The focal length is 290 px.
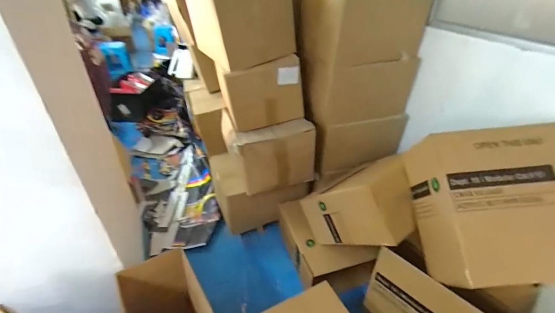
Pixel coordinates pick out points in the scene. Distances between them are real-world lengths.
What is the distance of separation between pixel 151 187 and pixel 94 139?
523mm

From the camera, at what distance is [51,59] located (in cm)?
145.9

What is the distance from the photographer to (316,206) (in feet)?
4.451

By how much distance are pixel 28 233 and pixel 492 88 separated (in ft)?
6.013

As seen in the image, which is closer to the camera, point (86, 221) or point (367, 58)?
point (86, 221)

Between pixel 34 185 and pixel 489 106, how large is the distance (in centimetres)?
176.8

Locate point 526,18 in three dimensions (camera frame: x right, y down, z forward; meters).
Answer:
(1.575, -0.874, 1.855)

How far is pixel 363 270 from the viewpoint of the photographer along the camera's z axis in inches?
54.50

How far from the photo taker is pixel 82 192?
969 millimetres

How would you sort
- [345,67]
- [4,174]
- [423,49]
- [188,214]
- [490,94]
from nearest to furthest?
[4,174] < [490,94] < [423,49] < [345,67] < [188,214]

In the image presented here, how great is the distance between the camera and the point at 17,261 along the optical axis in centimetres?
93.8

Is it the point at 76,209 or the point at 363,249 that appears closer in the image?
the point at 76,209

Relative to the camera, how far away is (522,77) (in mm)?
1158

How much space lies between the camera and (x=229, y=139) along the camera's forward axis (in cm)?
141.3

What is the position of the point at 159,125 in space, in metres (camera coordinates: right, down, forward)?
(-1.104, -0.293, 2.744)

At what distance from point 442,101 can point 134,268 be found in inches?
60.32

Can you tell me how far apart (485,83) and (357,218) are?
0.804 metres

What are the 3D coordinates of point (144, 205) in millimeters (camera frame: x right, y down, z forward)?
(-905, 334, 1994)

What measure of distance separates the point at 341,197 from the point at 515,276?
58.3 cm

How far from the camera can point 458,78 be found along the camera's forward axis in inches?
52.58

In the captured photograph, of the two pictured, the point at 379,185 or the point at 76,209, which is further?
the point at 379,185

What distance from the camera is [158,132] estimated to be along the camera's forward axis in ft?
8.309

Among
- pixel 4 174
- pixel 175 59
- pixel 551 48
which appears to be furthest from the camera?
pixel 175 59
